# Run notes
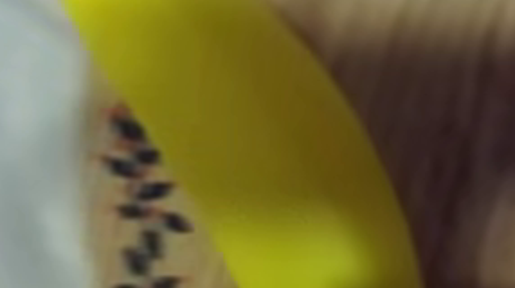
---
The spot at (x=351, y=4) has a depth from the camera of 17.2cm.
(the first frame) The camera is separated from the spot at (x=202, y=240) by 19.0cm.
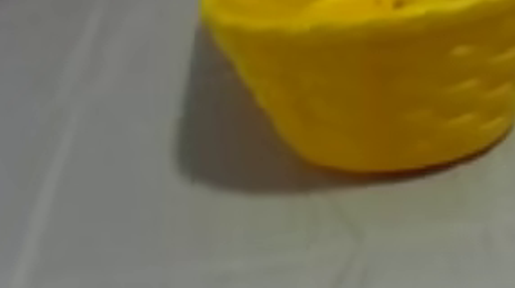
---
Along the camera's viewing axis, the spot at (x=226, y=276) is 36.4cm out.
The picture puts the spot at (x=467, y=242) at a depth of 34.3cm.
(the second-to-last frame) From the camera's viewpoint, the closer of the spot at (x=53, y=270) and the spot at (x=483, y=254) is the spot at (x=483, y=254).
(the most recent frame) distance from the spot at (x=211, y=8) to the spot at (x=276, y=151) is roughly 11.8cm
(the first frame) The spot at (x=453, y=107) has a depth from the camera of 17.0cm.
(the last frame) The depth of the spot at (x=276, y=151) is 43.3cm.
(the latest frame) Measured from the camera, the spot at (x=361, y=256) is 35.3cm away.
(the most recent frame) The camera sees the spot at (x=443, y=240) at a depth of 34.8cm.
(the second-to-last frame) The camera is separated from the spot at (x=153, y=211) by 19.3cm.
